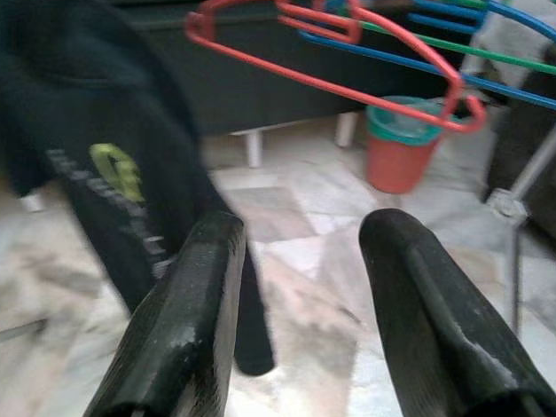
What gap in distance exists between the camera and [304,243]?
1.123 meters

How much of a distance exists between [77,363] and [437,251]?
0.971 meters

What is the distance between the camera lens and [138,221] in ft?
1.237

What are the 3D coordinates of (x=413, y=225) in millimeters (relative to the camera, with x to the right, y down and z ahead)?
(32, 4, 84)

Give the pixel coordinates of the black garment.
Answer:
(101, 171)

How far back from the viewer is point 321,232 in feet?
3.813

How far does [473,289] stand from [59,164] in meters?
0.410

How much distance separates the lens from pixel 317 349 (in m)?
0.878

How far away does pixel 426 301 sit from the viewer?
0.210 ft

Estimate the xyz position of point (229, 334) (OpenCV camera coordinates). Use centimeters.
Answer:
(-1.0, 2.5, 7.3)

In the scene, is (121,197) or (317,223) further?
(317,223)

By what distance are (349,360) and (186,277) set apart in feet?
2.914

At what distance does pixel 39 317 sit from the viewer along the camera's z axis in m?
0.899

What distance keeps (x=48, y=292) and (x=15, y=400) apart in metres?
0.257

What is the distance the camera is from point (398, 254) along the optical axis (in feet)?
0.250

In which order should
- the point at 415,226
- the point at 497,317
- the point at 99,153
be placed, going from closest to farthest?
the point at 497,317 → the point at 415,226 → the point at 99,153

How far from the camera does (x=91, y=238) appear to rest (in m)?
0.436

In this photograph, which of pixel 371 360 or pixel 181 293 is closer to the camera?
pixel 181 293
